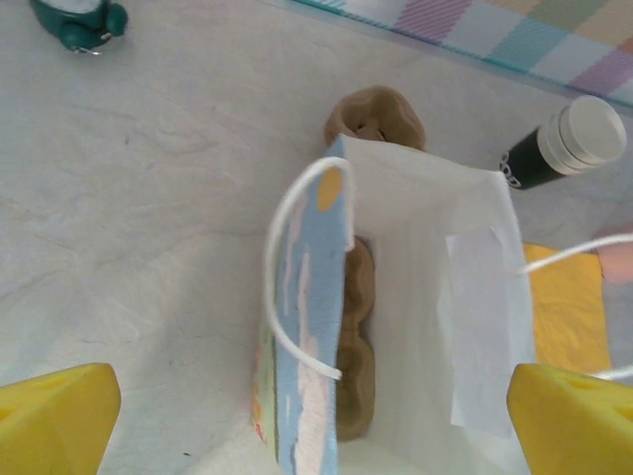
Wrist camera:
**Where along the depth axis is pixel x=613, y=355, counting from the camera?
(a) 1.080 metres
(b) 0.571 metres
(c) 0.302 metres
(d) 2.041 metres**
b

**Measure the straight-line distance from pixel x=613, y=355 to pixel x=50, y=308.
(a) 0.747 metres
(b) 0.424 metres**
a

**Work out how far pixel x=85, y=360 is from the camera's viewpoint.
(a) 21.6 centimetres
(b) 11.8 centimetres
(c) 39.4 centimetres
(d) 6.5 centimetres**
c

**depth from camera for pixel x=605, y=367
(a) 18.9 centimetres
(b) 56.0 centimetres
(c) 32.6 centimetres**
b

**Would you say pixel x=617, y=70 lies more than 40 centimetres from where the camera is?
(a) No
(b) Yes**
b

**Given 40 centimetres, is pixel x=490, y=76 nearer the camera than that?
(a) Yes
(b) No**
b

